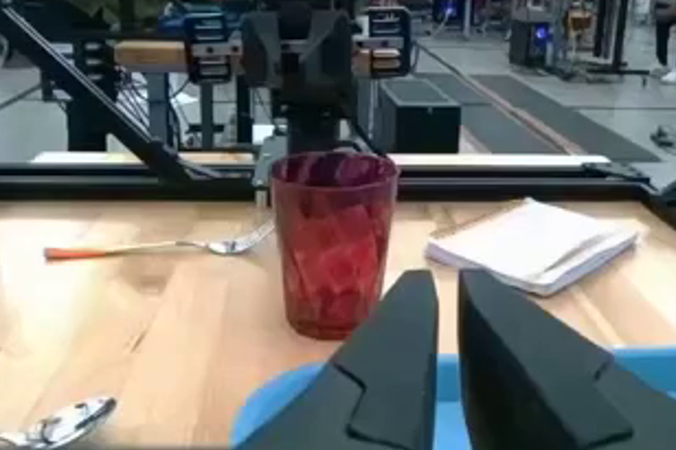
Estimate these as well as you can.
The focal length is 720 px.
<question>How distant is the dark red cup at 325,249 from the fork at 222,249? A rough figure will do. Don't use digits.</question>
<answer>Eighteen centimetres.</answer>
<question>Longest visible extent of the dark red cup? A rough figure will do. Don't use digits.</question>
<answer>Fourteen centimetres.</answer>
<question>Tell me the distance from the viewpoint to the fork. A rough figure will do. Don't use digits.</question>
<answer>Sixty-three centimetres.</answer>
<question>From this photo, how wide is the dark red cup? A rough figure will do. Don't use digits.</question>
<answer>Seven centimetres.</answer>
